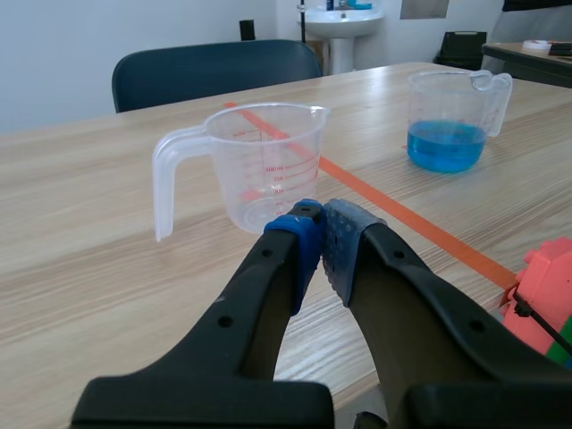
Input: How far does the spot at (67, 174) lie from the point of view of this shot?
Output: Its depth is about 40.4 cm.
Input: Camera distance of the spot at (551, 148)?
Output: That's 41.5 cm.
Input: Depth to the spot at (522, 197), please.
Output: Depth: 32.4 cm.
Input: How far would I have to move to get from the spot at (522, 197) to the spot at (75, 264) in a straight line?
Output: It comes to 38.9 cm.
